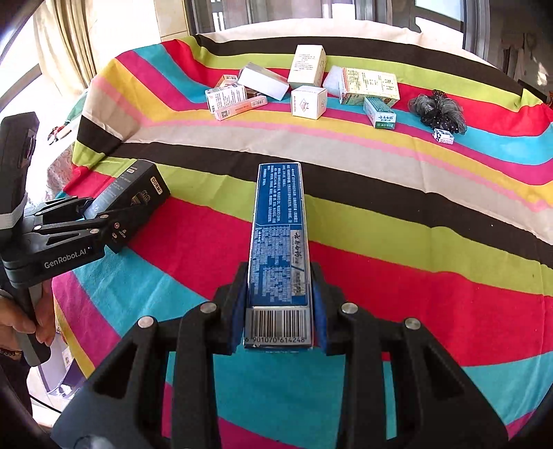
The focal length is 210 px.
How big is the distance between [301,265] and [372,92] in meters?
0.30

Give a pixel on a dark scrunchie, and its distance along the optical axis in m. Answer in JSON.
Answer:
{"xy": [438, 110], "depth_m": 0.236}

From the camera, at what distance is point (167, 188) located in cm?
18.4

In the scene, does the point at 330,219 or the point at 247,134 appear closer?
the point at 330,219

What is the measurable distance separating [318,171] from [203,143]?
0.516 feet

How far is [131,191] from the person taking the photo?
14.8cm

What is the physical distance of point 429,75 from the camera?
24.9 centimetres

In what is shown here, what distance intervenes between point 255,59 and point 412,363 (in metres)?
0.52

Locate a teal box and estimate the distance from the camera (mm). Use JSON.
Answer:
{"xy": [379, 113], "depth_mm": 235}

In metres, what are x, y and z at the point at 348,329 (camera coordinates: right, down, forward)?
(0.026, 0.044, 0.070)

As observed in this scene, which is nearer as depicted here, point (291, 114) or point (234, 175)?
point (234, 175)

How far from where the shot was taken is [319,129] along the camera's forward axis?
9.91 inches

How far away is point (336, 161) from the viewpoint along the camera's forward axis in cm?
20.4

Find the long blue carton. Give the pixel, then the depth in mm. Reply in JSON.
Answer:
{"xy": [279, 238], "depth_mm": 116}

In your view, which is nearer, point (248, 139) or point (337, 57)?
point (248, 139)

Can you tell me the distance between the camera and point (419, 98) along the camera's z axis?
0.837ft

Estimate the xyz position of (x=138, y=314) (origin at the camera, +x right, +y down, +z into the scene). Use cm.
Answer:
(-9.8, 7.0, 11.3)

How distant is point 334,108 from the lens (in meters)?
0.30

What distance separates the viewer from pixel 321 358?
0.09 meters

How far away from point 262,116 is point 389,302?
0.940ft
